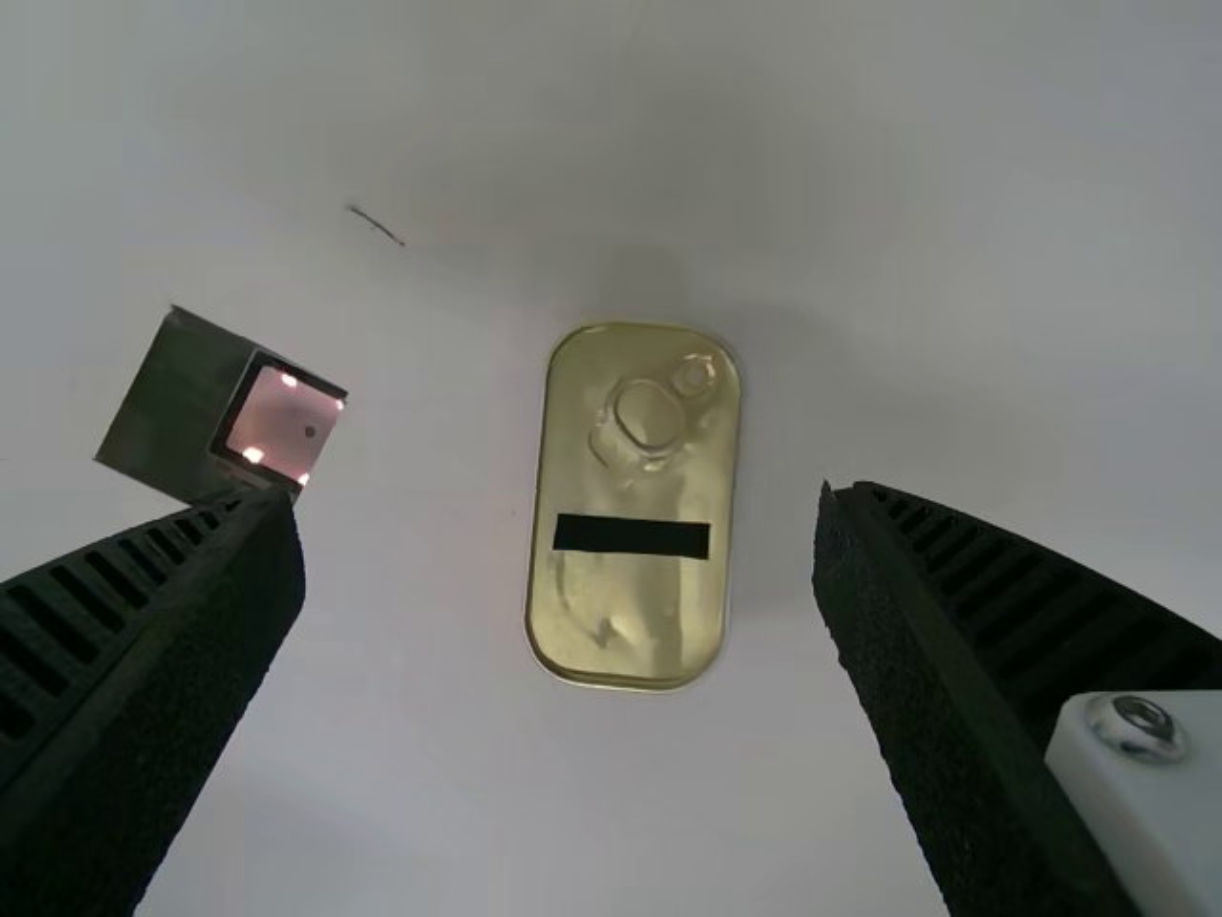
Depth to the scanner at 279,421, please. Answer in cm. 26.6
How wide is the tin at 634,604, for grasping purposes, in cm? 6.8
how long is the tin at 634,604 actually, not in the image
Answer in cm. 12.7
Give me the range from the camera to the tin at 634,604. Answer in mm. 258
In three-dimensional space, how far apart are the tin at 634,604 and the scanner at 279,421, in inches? 5.6
